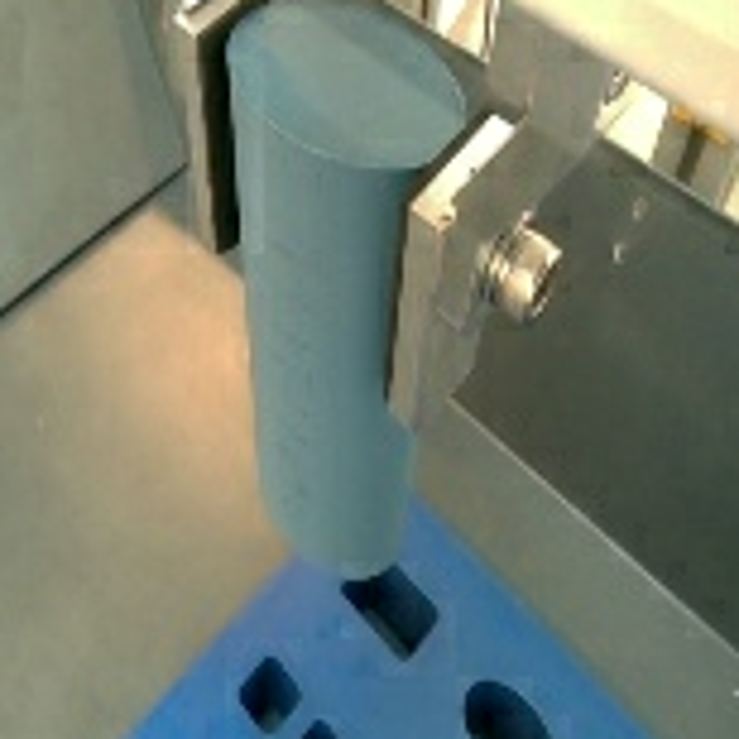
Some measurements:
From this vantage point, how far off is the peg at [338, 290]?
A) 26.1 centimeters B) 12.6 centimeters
B) 12.6 centimeters
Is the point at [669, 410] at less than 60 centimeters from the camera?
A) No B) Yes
B) Yes
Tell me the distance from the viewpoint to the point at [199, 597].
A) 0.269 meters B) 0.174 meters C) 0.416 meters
C) 0.416 meters
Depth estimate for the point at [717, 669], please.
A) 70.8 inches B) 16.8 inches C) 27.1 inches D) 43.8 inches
B) 16.8 inches
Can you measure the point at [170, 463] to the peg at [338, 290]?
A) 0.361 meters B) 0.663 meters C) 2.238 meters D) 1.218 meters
A) 0.361 meters
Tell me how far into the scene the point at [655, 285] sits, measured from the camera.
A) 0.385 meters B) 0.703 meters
A) 0.385 meters
